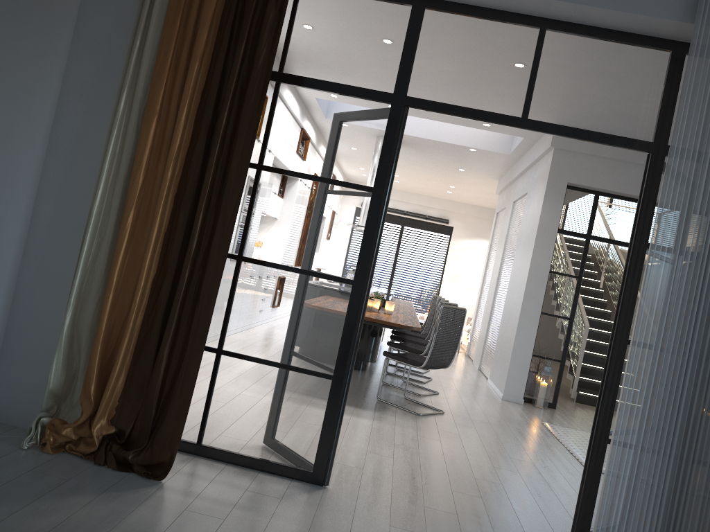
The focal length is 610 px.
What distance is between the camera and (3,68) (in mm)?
2818

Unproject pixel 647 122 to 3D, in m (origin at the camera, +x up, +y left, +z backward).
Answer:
(0.67, -1.54, -3.24)

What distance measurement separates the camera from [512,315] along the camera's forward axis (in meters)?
7.80

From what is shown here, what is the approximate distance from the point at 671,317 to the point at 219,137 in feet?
7.69

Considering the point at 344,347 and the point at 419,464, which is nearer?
the point at 344,347

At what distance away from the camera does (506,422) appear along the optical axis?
6.03 m

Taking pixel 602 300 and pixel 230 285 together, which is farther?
pixel 602 300

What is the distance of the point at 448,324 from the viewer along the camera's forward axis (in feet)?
18.5

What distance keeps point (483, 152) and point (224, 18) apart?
704cm

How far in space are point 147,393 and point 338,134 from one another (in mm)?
1658

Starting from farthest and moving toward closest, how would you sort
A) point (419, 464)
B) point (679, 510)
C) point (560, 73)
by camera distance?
1. point (419, 464)
2. point (560, 73)
3. point (679, 510)

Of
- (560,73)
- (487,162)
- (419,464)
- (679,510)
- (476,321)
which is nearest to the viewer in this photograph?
(679,510)

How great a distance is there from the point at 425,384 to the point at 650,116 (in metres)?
4.67

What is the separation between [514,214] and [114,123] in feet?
24.1

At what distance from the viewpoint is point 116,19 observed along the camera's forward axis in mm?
3258

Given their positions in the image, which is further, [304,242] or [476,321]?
[476,321]

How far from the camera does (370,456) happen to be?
3998 mm

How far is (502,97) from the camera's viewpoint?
10.8 ft

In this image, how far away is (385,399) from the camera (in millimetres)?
5881

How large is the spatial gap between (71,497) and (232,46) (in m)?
2.22

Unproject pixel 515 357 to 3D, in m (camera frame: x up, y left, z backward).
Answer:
(-1.28, -1.91, -7.31)

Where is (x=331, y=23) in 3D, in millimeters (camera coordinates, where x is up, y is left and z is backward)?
(1249, 132, -3392)

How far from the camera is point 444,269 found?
1575 cm
